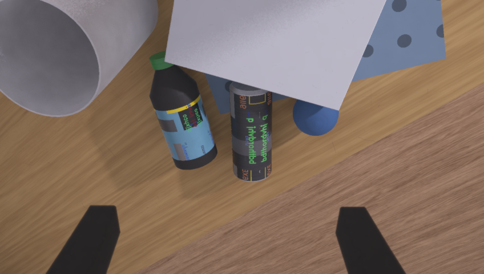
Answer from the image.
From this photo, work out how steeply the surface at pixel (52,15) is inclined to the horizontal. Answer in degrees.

88 degrees

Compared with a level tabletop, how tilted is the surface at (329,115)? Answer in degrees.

37 degrees

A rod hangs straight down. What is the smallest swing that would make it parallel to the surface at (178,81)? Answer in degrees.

36 degrees

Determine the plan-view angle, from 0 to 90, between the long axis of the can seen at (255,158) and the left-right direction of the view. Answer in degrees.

88 degrees

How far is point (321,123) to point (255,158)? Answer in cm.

9.8 cm

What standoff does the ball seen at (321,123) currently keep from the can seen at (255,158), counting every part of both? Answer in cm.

2.6 cm

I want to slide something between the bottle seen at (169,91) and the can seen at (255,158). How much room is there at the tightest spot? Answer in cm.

2.1 cm

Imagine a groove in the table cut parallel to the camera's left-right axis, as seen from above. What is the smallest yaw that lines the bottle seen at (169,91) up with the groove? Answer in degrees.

77 degrees

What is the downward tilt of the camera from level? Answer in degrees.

59 degrees

